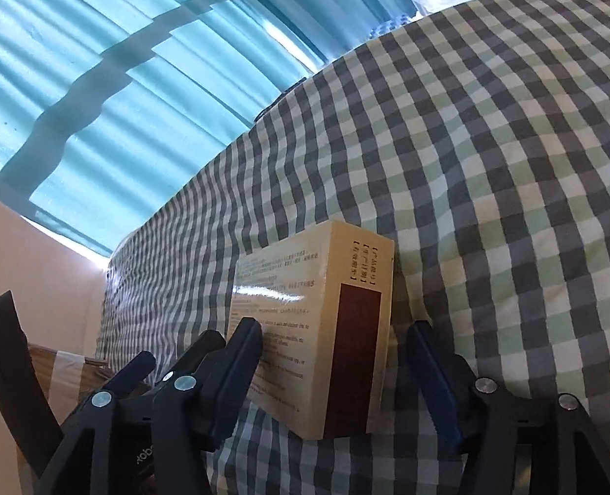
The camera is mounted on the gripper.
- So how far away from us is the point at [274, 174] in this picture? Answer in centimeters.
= 18.8
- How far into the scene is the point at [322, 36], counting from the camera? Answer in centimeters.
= 149.9
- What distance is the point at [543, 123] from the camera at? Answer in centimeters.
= 8.1
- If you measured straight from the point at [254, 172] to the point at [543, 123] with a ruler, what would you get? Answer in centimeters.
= 17.7
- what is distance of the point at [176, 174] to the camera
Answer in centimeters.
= 94.9
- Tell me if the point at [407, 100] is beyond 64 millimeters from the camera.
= Yes
